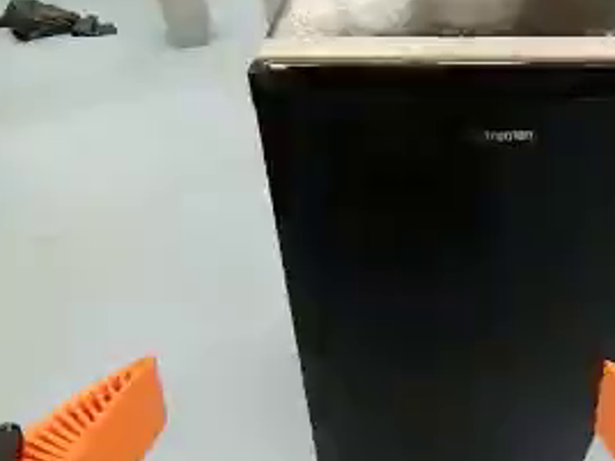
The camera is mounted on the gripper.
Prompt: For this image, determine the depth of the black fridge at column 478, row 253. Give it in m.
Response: 0.60 metres

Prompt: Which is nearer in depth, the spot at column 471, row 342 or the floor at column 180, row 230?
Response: the spot at column 471, row 342

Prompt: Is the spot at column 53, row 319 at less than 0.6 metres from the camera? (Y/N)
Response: N

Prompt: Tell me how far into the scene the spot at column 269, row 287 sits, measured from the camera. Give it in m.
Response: 1.41 metres

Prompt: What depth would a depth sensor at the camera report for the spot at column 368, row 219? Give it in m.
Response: 0.59 metres

